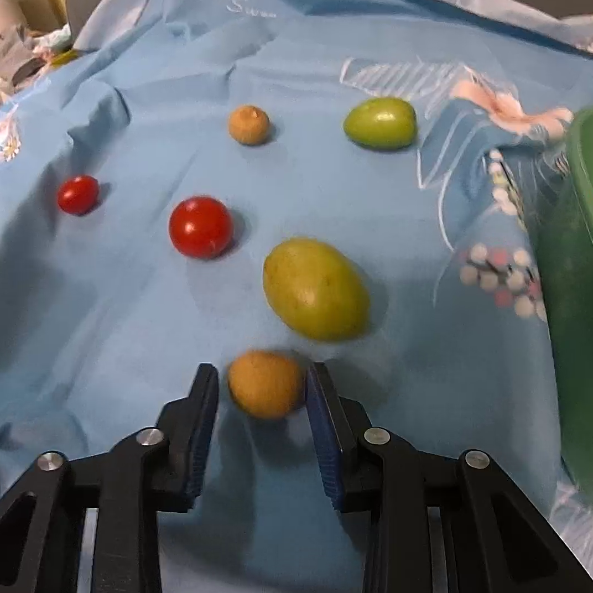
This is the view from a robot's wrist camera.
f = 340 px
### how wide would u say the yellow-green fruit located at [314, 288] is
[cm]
To grasp the yellow-green fruit located at [314, 288], the gripper must open about 3.3 centimeters.

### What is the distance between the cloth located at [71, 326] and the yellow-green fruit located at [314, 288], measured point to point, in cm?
Between the cloth located at [71, 326] and the yellow-green fruit located at [314, 288], the distance is 12.9 centimeters.

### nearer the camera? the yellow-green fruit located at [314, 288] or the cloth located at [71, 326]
Of the yellow-green fruit located at [314, 288] and the cloth located at [71, 326], the one in front from the camera's view is the yellow-green fruit.

